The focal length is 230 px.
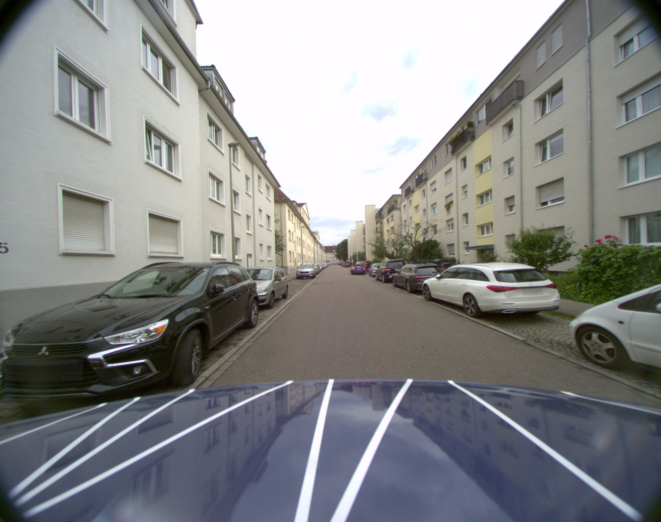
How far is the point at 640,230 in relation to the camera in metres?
9.95

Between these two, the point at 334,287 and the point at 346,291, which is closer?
the point at 346,291

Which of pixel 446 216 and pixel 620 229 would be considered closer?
pixel 620 229

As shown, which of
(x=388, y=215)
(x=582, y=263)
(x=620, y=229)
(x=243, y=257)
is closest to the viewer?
(x=582, y=263)

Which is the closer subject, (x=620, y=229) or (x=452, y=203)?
(x=620, y=229)

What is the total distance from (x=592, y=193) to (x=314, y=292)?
589 inches

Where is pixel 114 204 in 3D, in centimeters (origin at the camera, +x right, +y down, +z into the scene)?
(-615, -167, 658)

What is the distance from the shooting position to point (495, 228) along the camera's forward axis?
1850 centimetres

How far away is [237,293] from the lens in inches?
192

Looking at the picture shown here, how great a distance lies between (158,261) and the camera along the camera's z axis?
816cm

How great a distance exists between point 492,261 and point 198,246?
19.4m

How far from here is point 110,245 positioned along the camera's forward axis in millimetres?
6407

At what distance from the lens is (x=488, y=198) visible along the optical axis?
20.1m

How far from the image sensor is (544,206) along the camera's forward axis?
48.2 feet

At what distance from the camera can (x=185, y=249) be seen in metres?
9.66

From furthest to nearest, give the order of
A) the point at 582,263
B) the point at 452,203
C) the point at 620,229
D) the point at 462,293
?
the point at 452,203, the point at 620,229, the point at 582,263, the point at 462,293

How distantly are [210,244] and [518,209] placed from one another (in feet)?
65.7

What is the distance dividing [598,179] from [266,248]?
2208 cm

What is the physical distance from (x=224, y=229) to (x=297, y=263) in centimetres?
2734

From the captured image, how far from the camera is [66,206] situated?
18.1 ft

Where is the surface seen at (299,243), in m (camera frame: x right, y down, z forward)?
(-6.07, -3.71, 43.57)

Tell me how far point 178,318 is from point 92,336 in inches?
30.3

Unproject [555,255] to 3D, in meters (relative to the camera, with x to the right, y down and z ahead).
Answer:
(10.68, -0.37, 11.07)
